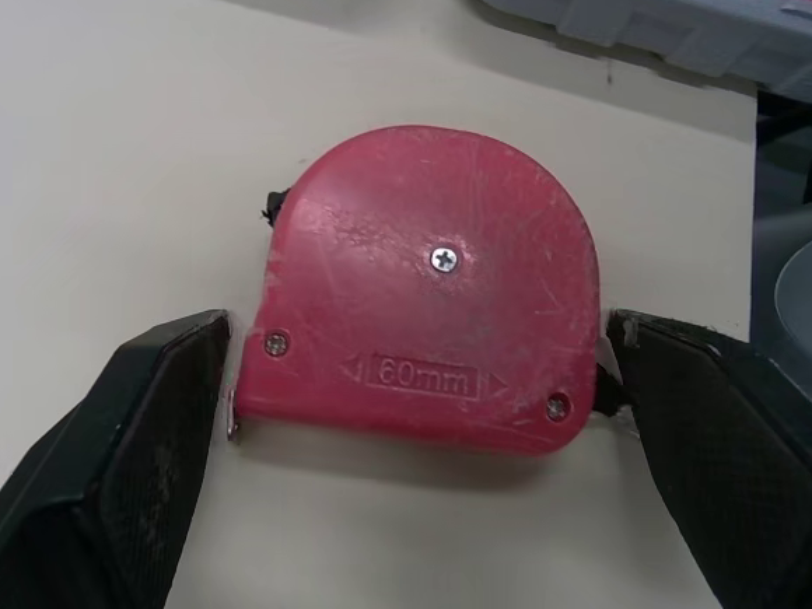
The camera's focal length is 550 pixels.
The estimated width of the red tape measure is 53 mm.
